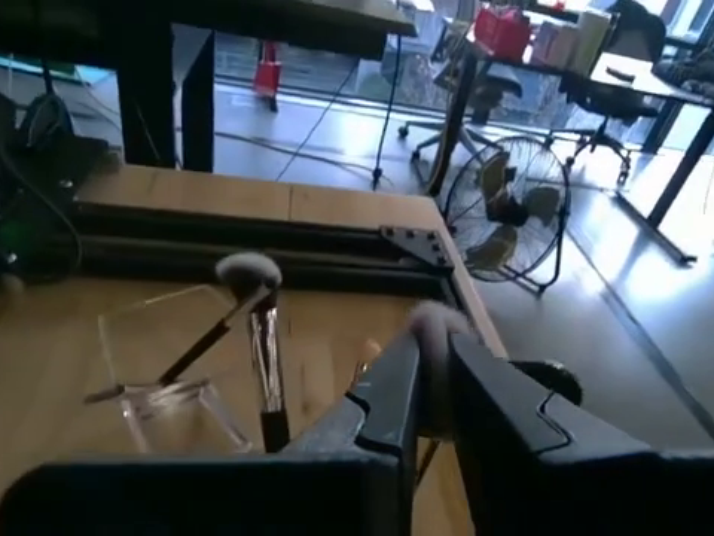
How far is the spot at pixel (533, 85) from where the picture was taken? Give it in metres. 3.016m from the camera.
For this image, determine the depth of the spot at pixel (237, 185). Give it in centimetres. Around 50.1cm.
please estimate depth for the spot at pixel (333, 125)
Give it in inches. Around 111.0in.
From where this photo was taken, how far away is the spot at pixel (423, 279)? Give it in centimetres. 39.7cm.
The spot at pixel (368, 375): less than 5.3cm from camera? No
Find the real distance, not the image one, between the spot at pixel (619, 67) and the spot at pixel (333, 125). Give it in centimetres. 150.5cm
